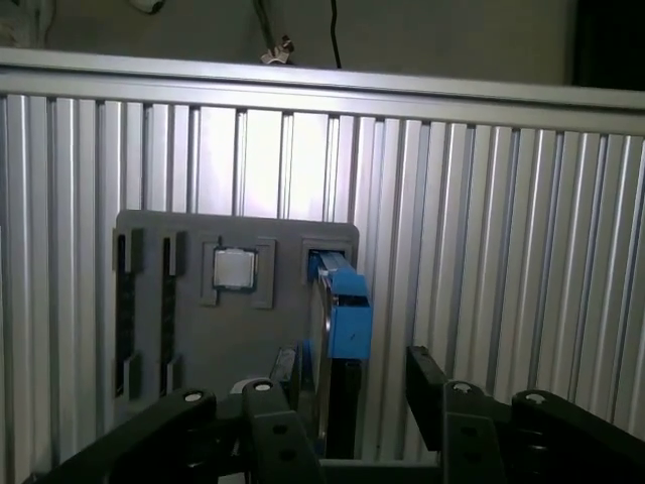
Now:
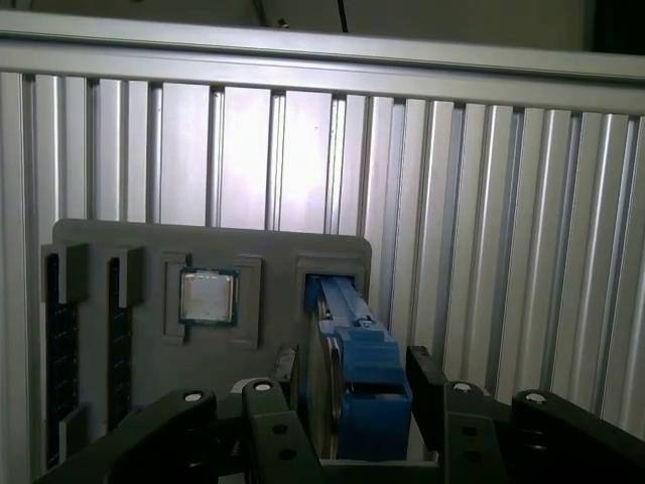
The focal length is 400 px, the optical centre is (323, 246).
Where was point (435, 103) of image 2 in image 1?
[408, 122]
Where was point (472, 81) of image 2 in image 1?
[436, 104]
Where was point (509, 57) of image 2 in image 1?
[464, 87]
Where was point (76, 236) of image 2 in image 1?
[136, 222]
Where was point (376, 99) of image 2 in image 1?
[362, 118]
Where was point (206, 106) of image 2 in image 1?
[233, 124]
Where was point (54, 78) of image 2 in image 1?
[119, 103]
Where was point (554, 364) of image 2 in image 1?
[501, 324]
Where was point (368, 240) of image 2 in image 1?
[356, 226]
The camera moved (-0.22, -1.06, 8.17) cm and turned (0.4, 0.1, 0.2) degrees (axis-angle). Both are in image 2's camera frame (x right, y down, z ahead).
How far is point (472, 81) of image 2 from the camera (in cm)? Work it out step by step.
In image 1: (436, 104)
Lens distortion: small
Corrected for the turn = (436, 104) rotated by (-0.4, -0.1, -0.2) degrees = (434, 107)
Parallax in x = 434 - 472 = -38 px
Pixels from centre = 434 - 323 = 111 px
Depth = (focal length × move right - pixels from centre × move ahead) / parallax = (400 × (-0.22) - 111 × 8.17) / (-38) = (-88 - 906.87) / (-38) = -994.87 / (-38) = 26.2 cm
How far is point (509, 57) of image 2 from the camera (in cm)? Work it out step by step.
In image 1: (464, 87)
Lens distortion: small
Corrected for the turn = (464, 87) rotated by (-0.4, -0.1, -0.2) degrees = (462, 90)
Parallax in x = 462 - 509 = -47 px
Pixels from centre = 462 - 323 = 139 px
Depth = (focal length × move right - pixels from centre × move ahead) / parallax = (400 × (-0.22) - 139 × 8.17) / (-47) = (-88 - 1135.63) / (-47) = -1223.63 / (-47) = 26.0 cm
